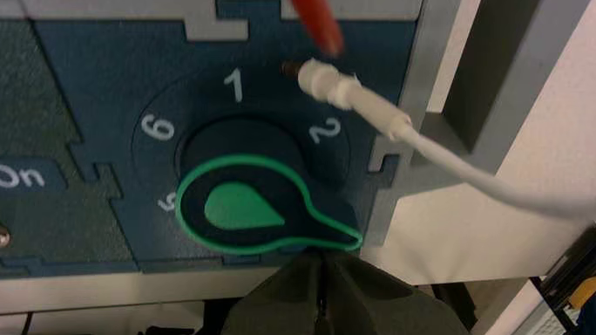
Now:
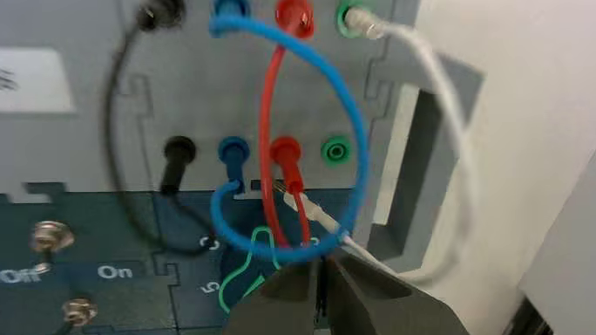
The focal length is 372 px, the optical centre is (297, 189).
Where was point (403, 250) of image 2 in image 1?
[475, 146]
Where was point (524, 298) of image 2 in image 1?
[590, 227]
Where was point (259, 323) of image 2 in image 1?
on the gripper
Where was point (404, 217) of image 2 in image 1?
[481, 89]
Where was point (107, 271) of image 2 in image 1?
[2, 175]
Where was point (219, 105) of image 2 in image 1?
out of view
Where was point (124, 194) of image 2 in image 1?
out of view
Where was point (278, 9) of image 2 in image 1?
out of view
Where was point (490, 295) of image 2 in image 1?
[546, 222]
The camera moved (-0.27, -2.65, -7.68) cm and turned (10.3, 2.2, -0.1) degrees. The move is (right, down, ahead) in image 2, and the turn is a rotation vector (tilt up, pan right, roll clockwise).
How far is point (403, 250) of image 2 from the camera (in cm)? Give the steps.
Same point in image 1: (475, 146)
Lens distortion: small
With the camera's turn undone = (475, 146) rotated by (-10.3, -2.2, 0.1) degrees = (457, 214)
Disparity in x = 457 - 403 = 54 px
Pixels from centre = 457 - 297 = 160 px
Depth = (focal length * move right - pixels from centre * move ahead) / disparity = (372 * (-0.27) - 160 * (-7.68)) / 54 = (-100.44 - (-1228.8)) / 54 = 1128.36 / 54 = 20.9 cm
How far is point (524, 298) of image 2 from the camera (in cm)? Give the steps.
Same point in image 1: (590, 227)
Lens distortion: small
With the camera's turn undone = (590, 227) rotated by (-10.3, -2.2, 0.1) degrees = (577, 295)
Disparity in x = 577 - 524 = 53 px
Pixels from centre = 577 - 297 = 280 px
Depth = (focal length * move right - pixels from centre * move ahead) / disparity = (372 * (-0.27) - 280 * (-7.68)) / 53 = (-100.44 - (-2150.4)) / 53 = 2049.96 / 53 = 38.7 cm
